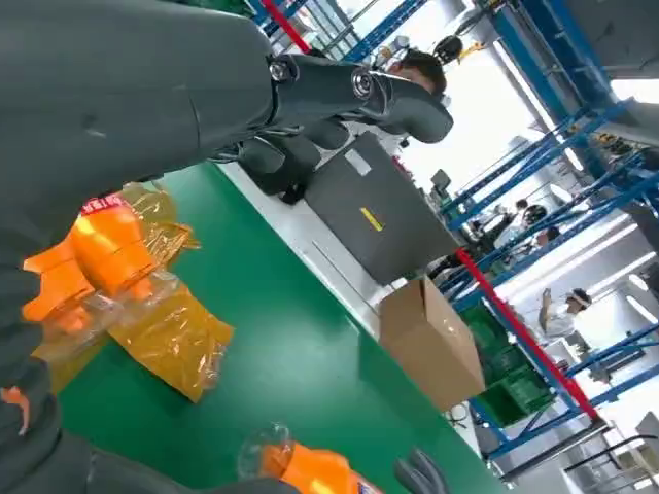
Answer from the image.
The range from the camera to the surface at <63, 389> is 339 millimetres.
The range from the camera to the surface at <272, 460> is 407 millimetres.
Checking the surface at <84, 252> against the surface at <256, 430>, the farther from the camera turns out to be the surface at <256, 430>.
